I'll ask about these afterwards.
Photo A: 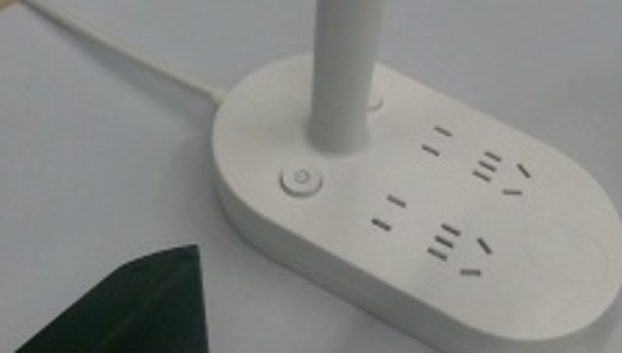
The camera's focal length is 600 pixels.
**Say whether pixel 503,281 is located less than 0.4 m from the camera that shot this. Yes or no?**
yes

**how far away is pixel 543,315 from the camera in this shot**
0.21 m

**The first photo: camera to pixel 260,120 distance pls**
0.26 m

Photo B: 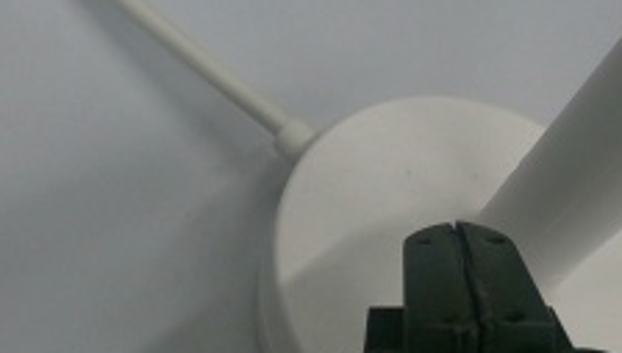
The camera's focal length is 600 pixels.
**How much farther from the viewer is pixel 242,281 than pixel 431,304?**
0.07 m

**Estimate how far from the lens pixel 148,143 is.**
0.17 m

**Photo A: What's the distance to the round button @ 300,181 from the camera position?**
0.24 m

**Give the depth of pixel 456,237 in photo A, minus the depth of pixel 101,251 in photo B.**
0.08 m

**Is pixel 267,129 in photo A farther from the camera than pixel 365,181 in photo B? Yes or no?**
yes

